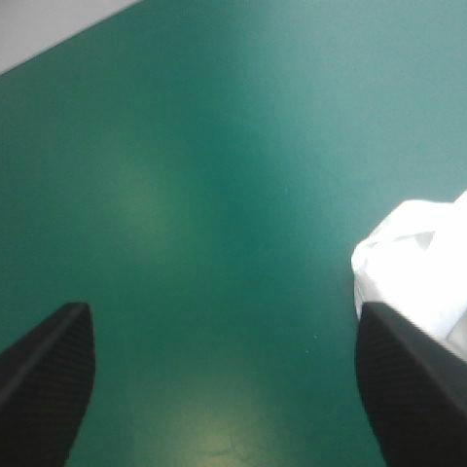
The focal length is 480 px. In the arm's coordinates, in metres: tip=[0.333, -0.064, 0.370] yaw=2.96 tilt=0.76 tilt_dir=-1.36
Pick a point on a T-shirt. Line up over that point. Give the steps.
T-shirt: pixel (461, 282)
Going straight down, the gripper lands at: (352, 358)
Offset right in the picture ≈ 0.083 m
Offset up in the picture ≈ 0.049 m
Picture right, in the arm's axes = (cos(yaw), sin(yaw)) = (cos(2.96), sin(2.96)) = (-0.984, 0.181)
Picture up, in the arm's axes = (-sin(yaw), cos(yaw)) = (-0.181, -0.984)
Move = offset right × picture right + offset up × picture up = 0.083 × (-0.984, 0.181) + 0.049 × (-0.181, -0.984) = (-0.091, -0.033) m
Target = tip + move = (0.333, -0.064) + (-0.091, -0.033) = (0.242, -0.097) m
Length of the move = √((-0.091)² + (-0.033)²) = 0.097 m
Lined up before the move (within 0.02 m)? 0.097 ≥ 0.02, so no
